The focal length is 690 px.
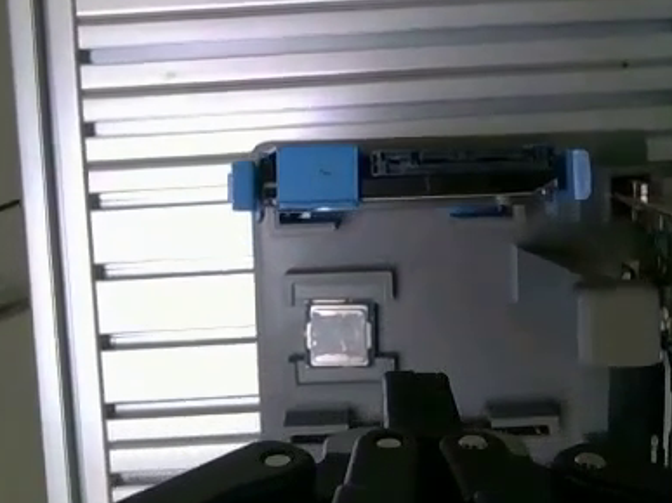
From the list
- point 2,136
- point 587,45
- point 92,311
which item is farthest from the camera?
point 2,136

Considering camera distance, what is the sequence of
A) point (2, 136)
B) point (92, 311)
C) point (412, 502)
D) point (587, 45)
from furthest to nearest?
point (2, 136) > point (92, 311) > point (587, 45) > point (412, 502)

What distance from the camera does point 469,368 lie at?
0.378 meters

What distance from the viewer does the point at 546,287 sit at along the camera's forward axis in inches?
12.00

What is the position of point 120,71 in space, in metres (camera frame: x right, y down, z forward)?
(-0.118, -0.099, 0.376)

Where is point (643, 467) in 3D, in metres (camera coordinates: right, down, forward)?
(0.049, 0.034, 0.109)

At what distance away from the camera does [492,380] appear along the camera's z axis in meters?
0.378

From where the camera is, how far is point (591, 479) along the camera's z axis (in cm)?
10.5

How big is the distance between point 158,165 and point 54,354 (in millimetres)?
120

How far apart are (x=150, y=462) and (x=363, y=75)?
24.8cm

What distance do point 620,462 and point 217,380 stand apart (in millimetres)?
305

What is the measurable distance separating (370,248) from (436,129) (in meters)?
0.075

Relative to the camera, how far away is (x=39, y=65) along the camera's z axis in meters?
0.377

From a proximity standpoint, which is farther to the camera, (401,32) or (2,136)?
(2,136)

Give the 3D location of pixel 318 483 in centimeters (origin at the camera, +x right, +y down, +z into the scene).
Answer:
(-0.3, 3.7, 11.4)

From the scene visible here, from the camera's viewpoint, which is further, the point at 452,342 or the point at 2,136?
the point at 2,136

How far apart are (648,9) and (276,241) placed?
24.0 centimetres

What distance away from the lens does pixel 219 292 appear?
0.387 metres

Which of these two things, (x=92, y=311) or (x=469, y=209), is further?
(x=92, y=311)

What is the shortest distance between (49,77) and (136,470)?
0.227 meters

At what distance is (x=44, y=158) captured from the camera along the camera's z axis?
38.1cm

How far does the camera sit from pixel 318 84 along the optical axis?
37.2cm

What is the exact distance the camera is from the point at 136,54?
0.375 metres
